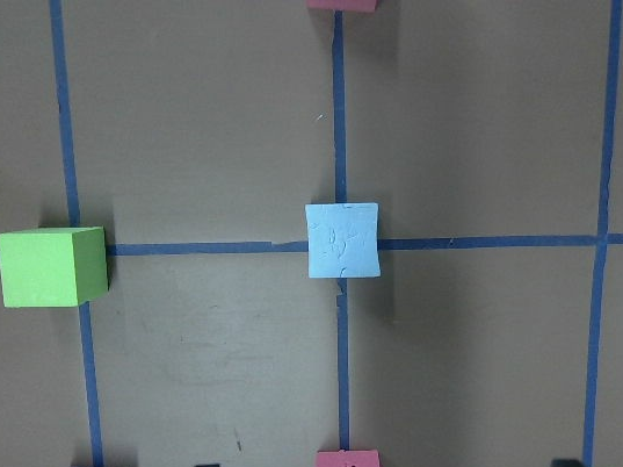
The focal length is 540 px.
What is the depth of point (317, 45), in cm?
45.9
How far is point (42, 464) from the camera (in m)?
0.545
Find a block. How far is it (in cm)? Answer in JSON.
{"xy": [50, 266], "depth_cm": 43.8}
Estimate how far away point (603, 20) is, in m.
0.456
